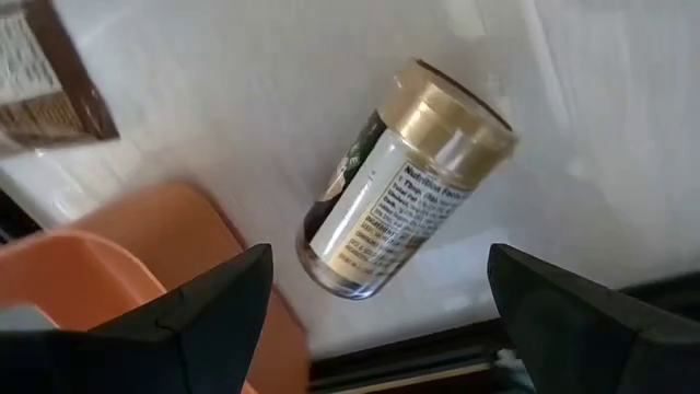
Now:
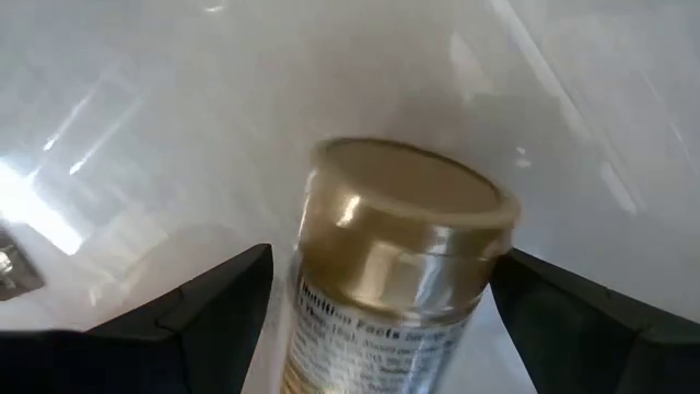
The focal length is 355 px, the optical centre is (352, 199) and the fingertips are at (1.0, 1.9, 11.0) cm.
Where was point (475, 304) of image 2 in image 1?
[474, 187]
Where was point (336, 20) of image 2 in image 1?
out of view
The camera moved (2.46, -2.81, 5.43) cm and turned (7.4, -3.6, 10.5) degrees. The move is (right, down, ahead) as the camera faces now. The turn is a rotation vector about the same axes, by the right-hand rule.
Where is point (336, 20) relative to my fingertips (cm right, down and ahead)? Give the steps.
Same point in image 1: out of view, so can't triangulate
Depth by eye ≈ 11.5 cm
Right of the camera = (x − centre x) × depth ÷ focal length = (336 − 352) × 11.5 ÷ 355 = -0.5 cm
Down from the camera = (y − centre y) × depth ÷ focal length = (20 − 199) × 11.5 ÷ 355 = -5.8 cm
Offset = (right, down, depth) − fingertips = (-0.5, -5.8, 11.5) − (1.0, 1.9, 11.0) = (-1.5, -7.7, 0.5) cm
Between the fingers? no
